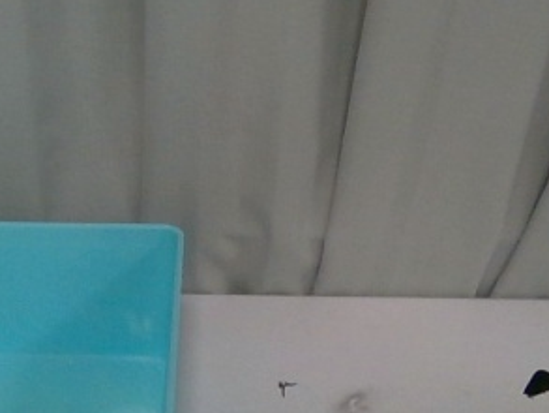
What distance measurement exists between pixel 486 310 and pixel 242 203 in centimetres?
21.7

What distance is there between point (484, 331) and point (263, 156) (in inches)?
8.61

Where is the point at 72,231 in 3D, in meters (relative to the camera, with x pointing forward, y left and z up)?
(0.458, 0.127, -0.016)

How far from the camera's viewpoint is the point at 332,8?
0.482m

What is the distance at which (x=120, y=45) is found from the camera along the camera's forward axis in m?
0.476

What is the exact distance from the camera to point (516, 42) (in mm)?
489

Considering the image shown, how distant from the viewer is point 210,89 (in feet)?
1.598

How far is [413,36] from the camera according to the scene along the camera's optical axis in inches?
18.78

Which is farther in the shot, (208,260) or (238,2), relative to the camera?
(208,260)

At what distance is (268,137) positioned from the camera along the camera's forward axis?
20.16 inches

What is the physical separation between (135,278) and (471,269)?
0.269 meters

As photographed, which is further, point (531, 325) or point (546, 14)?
point (531, 325)

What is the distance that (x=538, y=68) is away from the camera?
1.644ft

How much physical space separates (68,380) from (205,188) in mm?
162

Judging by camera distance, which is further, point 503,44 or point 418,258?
point 418,258

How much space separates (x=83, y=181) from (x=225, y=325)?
150 millimetres

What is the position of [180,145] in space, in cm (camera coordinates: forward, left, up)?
(50.7, 6.4, 4.1)

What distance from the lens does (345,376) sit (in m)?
0.518

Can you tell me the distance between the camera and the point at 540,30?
488 millimetres

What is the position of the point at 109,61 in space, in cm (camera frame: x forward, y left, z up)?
(47.9, 10.6, 9.3)

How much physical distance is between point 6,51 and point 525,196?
0.374 meters
